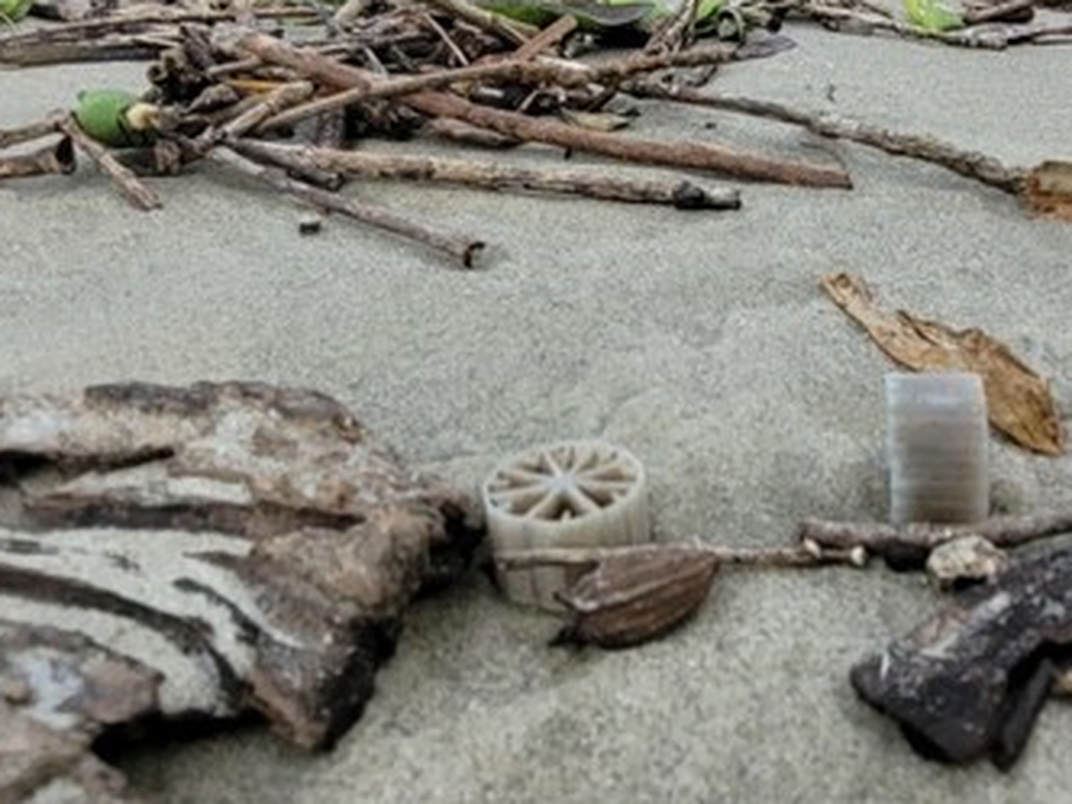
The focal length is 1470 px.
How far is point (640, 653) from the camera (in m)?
0.184
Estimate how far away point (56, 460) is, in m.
0.194
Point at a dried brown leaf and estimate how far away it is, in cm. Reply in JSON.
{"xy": [960, 353], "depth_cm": 24.7}
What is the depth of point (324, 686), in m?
0.171
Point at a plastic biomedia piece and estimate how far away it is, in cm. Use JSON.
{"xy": [563, 511], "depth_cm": 19.2}
